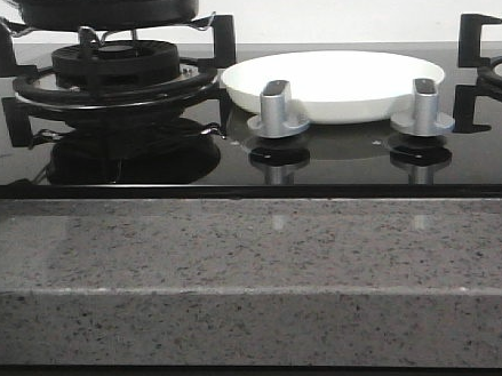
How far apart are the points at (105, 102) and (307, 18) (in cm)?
39.3
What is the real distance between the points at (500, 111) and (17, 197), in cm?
66.3
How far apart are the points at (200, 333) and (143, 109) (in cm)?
27.3
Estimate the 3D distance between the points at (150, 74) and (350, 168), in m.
0.416
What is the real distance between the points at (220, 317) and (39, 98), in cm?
32.3
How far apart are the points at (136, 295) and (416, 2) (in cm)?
63.9
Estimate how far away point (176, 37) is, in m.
0.789
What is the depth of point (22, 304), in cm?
23.6
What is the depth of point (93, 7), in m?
0.438
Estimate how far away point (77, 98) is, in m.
0.454
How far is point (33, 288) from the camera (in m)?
0.236
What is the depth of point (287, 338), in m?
0.241
